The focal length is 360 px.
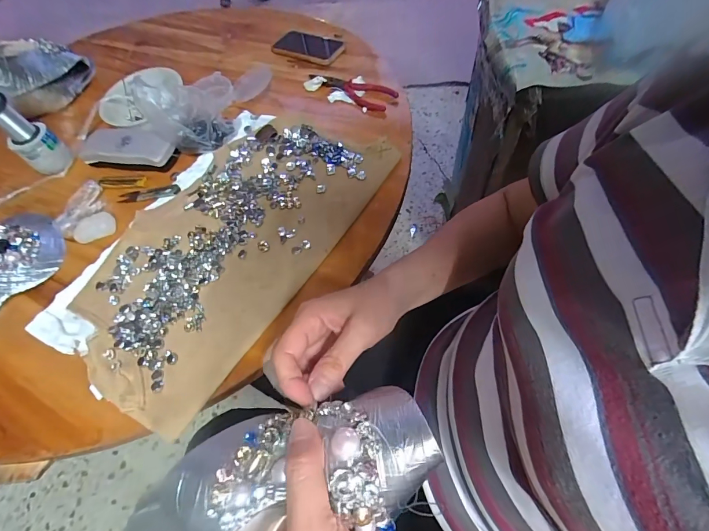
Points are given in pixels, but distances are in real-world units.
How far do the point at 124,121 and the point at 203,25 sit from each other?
275mm

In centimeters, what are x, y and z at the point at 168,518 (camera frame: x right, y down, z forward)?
(-44.4, 60.6, 85.2)

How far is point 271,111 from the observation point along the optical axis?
0.599 m

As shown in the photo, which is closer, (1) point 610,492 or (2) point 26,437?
(1) point 610,492

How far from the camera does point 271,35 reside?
2.306 feet

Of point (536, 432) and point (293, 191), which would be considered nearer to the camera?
point (536, 432)

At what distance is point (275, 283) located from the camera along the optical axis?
439mm

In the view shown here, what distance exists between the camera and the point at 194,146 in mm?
549

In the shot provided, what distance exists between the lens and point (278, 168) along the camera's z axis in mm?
532

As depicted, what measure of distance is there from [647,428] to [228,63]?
0.784m

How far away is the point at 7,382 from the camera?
41.7 centimetres

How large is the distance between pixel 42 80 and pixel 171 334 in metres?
0.582

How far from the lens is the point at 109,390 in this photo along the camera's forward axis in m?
0.391

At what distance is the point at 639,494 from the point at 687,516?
0.016 m

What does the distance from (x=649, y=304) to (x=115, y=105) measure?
29.41 inches

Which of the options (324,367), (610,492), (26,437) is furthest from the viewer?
(26,437)

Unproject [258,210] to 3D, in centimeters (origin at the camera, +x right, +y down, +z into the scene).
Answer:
(-13.5, -7.6, 49.7)

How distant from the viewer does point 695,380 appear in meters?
0.152

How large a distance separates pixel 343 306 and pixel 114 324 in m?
0.319

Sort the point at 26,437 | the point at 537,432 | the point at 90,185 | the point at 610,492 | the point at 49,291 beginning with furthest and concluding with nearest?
the point at 90,185, the point at 49,291, the point at 26,437, the point at 537,432, the point at 610,492

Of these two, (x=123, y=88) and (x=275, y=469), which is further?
(x=123, y=88)

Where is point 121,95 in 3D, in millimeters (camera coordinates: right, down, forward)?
(-390, -285, 595)

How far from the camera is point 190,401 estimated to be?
1.239 feet
